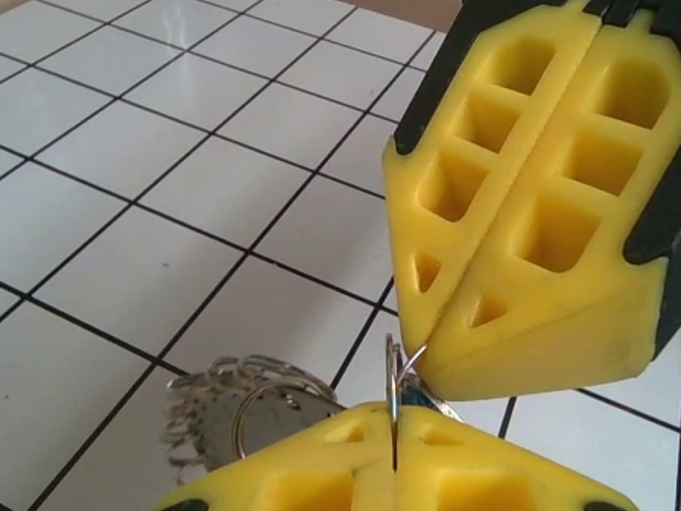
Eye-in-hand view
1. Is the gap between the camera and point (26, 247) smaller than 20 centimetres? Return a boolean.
false
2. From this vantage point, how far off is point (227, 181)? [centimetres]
~47.7 centimetres
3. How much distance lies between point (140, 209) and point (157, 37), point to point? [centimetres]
~25.7 centimetres
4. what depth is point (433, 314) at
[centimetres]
~9.4 centimetres
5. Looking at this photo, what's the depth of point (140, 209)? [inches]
~17.7 inches
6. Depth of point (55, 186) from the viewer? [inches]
~18.2 inches
